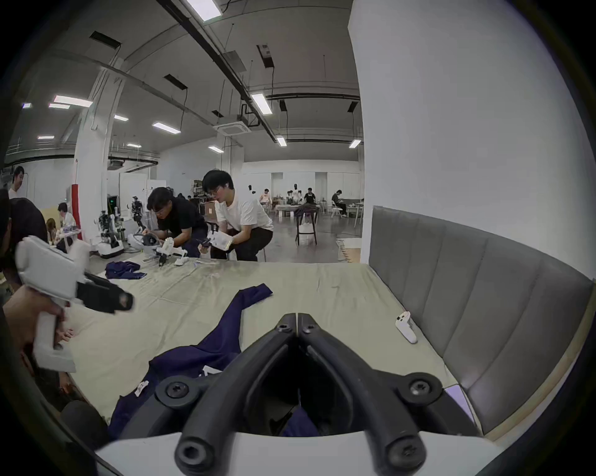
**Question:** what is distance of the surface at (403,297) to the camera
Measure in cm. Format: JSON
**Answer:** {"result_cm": 61.9}

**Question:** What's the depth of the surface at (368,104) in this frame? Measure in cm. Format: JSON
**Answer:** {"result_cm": 107.2}

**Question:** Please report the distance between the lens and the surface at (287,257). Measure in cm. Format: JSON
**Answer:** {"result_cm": 285.9}

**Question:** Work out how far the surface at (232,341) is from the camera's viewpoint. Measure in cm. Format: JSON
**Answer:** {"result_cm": 44.5}

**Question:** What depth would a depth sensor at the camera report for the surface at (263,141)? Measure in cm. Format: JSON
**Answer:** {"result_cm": 785.4}

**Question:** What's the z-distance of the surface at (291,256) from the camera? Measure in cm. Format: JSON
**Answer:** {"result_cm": 291.3}

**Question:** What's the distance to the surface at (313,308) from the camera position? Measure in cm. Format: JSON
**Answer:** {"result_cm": 66.1}

